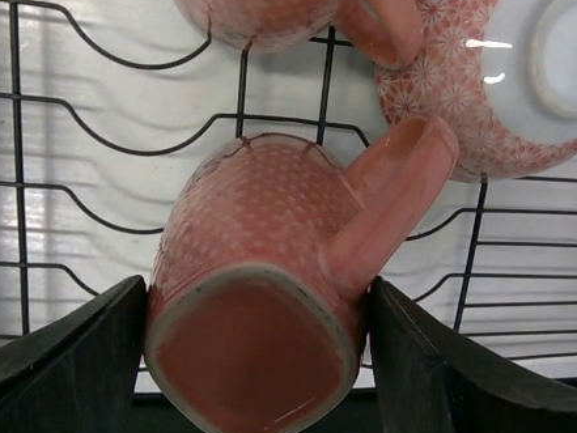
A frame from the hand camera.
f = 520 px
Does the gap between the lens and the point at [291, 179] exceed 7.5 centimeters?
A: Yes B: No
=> A
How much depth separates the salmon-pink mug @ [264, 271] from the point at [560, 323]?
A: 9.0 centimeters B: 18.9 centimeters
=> B
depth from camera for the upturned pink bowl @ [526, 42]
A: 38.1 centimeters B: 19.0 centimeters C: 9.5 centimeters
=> B
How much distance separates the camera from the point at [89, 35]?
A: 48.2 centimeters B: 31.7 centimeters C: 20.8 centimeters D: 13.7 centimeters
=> C
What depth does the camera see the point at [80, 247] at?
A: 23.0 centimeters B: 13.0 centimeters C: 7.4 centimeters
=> A
